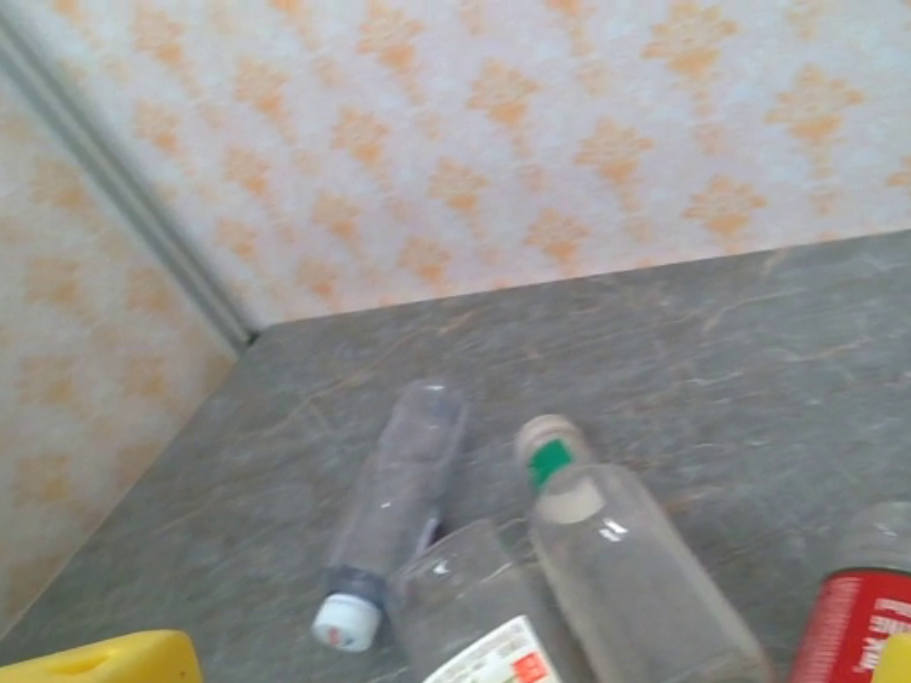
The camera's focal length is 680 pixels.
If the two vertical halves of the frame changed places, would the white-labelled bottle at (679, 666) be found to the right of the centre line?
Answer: no
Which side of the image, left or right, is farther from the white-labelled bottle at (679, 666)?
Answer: left
